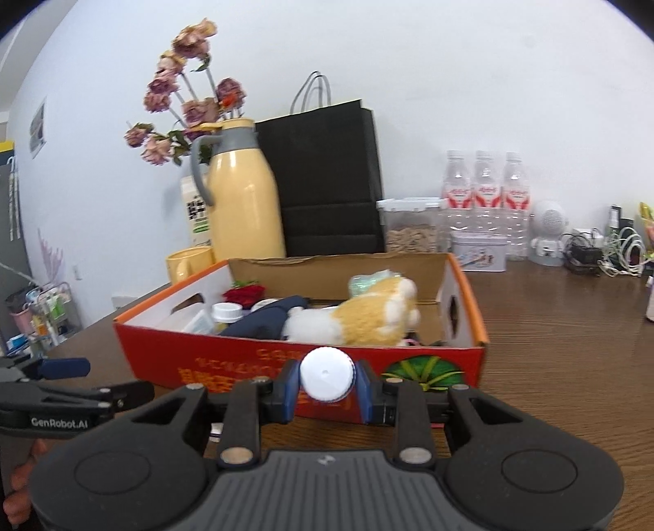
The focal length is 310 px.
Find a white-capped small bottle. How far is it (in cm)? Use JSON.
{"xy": [487, 188], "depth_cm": 52.6}
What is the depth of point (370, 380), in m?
0.112
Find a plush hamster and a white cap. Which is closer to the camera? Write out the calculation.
Plush hamster: at (378, 317), depth ~ 22.6 cm
White cap: at (325, 369), depth ~ 13.0 cm
Compare the depths: 13.0 < 22.6
Answer: white cap
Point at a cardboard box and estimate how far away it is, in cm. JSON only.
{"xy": [164, 358], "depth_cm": 24.2}
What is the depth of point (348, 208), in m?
0.572
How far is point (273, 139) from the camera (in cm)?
58.5
